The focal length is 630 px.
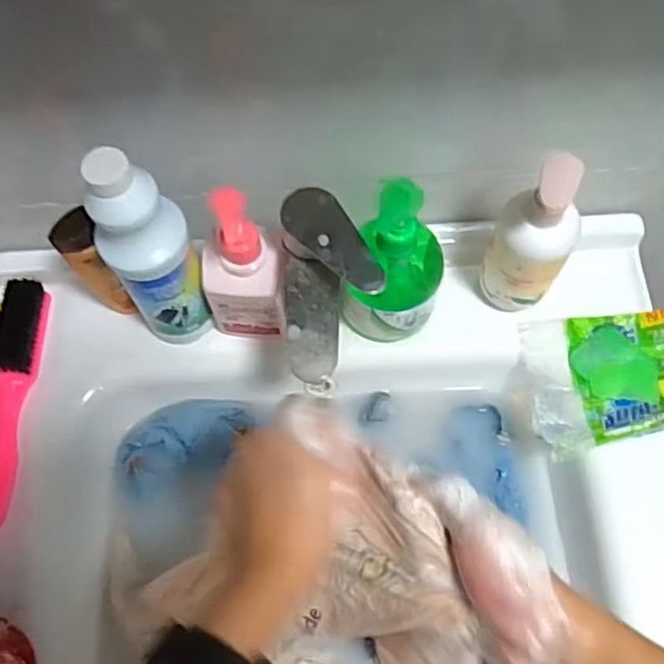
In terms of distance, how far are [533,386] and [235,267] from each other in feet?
0.899

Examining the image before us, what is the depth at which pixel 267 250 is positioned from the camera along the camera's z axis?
0.499m

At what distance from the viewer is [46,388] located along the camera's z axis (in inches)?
21.43

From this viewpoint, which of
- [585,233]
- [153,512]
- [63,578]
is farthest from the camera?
[585,233]

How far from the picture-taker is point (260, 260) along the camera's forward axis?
0.500 m

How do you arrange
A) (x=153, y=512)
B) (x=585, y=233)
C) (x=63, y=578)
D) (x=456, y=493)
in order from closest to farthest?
1. (x=456, y=493)
2. (x=63, y=578)
3. (x=153, y=512)
4. (x=585, y=233)

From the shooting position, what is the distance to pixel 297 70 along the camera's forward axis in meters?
0.549

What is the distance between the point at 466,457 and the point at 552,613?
0.284 m

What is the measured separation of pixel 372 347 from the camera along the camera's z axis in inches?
23.47

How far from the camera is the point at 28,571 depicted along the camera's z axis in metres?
0.483

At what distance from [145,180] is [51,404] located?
0.233 meters

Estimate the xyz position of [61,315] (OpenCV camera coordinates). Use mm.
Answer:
(-247, -13, 577)

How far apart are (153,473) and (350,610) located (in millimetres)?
254

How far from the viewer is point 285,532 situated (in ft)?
1.112

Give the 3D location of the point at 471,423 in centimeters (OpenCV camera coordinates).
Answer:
(13.0, 8.7, 58.1)

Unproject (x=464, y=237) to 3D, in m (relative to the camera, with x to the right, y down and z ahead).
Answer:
(0.123, -0.086, 0.595)

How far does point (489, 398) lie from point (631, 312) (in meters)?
0.151

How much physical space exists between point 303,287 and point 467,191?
0.212 meters

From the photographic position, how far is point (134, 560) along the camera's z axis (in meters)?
0.530

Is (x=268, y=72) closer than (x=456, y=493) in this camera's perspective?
No

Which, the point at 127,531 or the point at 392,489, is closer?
the point at 392,489

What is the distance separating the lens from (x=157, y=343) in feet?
1.856

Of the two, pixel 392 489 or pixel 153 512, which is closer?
pixel 392 489
